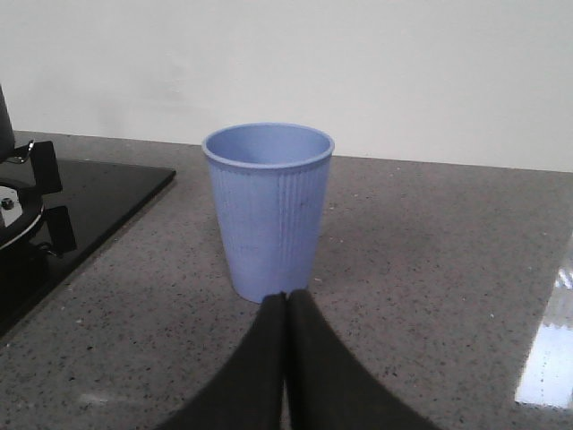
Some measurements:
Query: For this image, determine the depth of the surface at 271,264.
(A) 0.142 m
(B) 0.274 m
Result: (B) 0.274 m
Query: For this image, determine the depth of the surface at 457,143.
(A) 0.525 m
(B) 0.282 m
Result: (A) 0.525 m
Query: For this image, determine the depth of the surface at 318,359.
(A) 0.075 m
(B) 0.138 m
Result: (A) 0.075 m
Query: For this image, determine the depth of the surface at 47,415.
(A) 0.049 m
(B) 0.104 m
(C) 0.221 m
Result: (C) 0.221 m
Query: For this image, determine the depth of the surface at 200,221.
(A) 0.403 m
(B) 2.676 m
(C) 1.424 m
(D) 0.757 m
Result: (A) 0.403 m
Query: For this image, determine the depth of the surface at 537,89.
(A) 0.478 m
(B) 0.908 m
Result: (A) 0.478 m
